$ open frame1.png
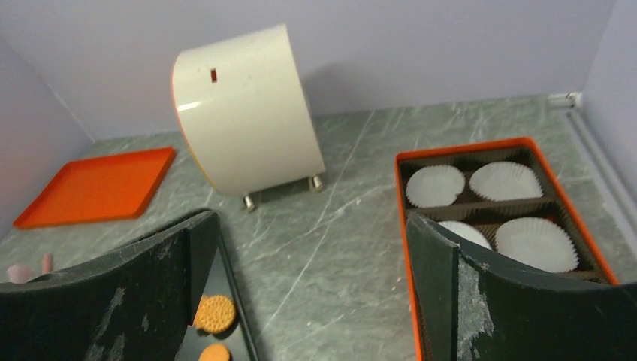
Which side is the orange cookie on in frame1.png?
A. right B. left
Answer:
B
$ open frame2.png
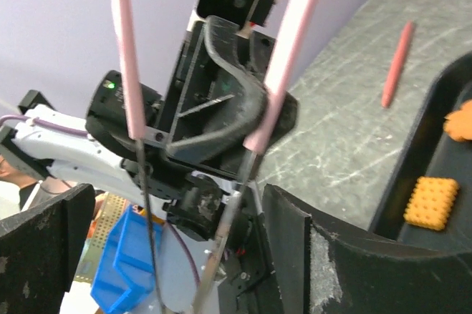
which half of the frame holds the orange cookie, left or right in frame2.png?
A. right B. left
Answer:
A
